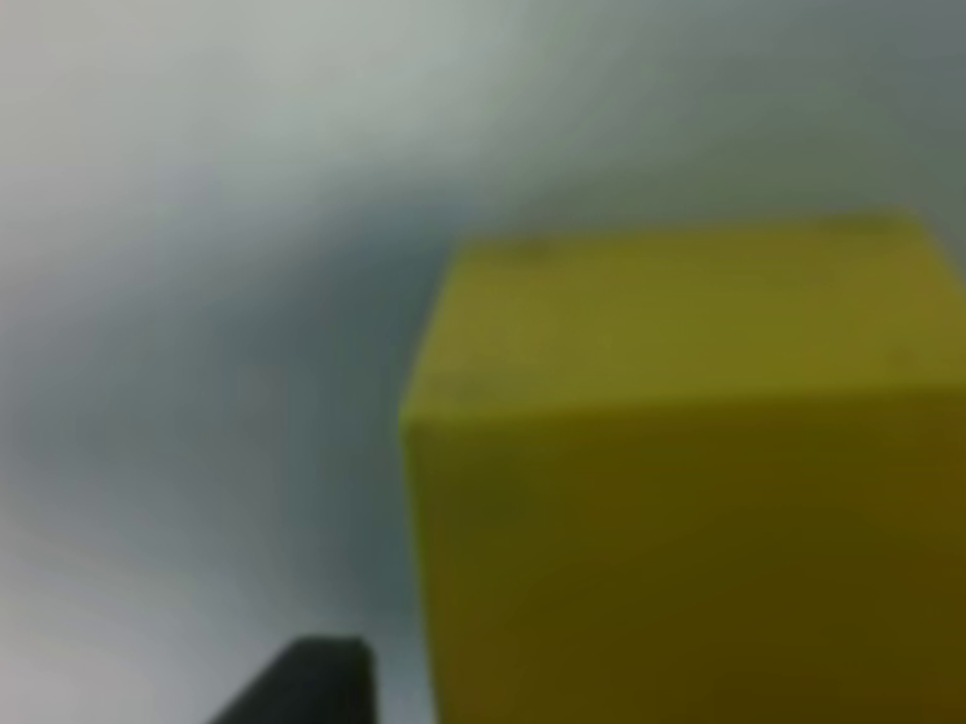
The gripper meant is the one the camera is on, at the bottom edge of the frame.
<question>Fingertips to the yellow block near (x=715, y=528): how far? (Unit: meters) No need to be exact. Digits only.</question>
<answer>0.03</answer>
